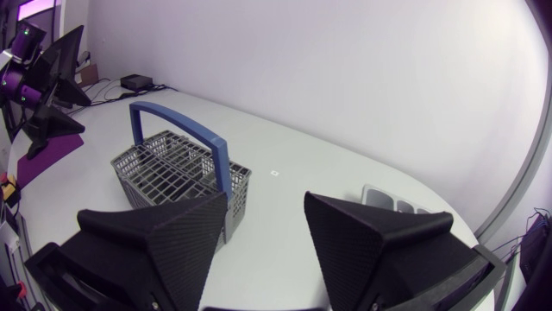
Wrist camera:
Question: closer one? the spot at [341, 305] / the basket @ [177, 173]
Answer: The spot at [341, 305].

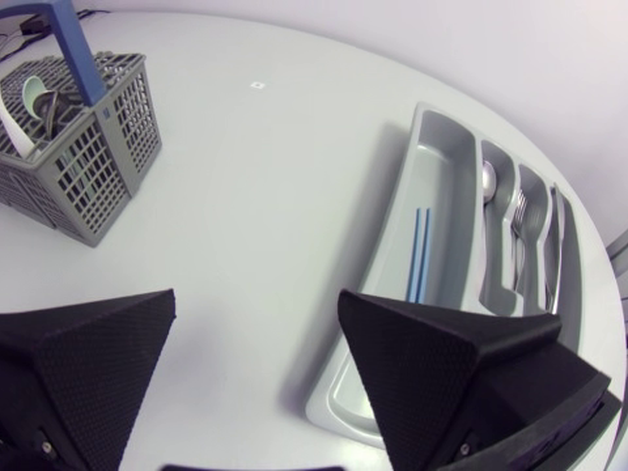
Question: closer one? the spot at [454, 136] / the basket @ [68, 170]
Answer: The basket @ [68, 170].

